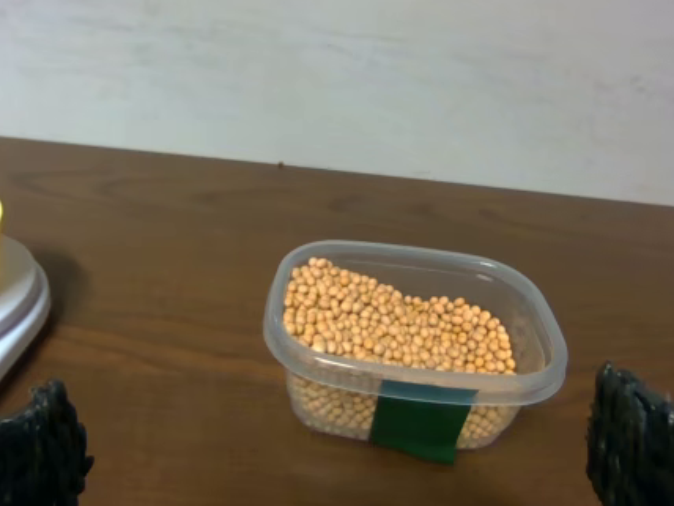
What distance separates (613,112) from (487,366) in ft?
1.412

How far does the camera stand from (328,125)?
1.929ft

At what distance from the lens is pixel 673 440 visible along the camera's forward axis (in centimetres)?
7.1

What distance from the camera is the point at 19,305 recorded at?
12.02 inches

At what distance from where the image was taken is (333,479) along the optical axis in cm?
26.6

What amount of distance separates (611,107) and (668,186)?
0.437 feet

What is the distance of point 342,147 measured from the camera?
60.1 centimetres

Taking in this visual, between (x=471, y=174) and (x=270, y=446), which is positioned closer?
(x=270, y=446)

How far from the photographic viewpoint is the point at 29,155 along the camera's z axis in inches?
22.40

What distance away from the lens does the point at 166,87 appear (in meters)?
0.565

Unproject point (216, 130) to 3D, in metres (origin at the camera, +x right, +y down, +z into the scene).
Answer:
(-0.140, -0.143, 0.590)

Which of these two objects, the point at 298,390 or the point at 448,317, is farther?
the point at 448,317

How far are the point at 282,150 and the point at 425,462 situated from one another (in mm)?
415

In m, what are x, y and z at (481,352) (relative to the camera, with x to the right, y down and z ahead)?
(0.082, 0.056, 0.293)

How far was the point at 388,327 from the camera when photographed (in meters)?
0.285

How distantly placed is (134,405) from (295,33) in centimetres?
40.9

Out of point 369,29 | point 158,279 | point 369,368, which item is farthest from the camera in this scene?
point 369,29

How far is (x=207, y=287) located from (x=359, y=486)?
196mm

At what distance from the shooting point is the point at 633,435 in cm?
7.8

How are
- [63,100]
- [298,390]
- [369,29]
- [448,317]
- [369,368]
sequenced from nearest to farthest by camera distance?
[369,368], [298,390], [448,317], [369,29], [63,100]

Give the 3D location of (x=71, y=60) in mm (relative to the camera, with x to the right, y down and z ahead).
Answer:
(-291, -211, 548)

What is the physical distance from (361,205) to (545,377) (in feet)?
1.049

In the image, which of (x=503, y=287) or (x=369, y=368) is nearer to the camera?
(x=369, y=368)
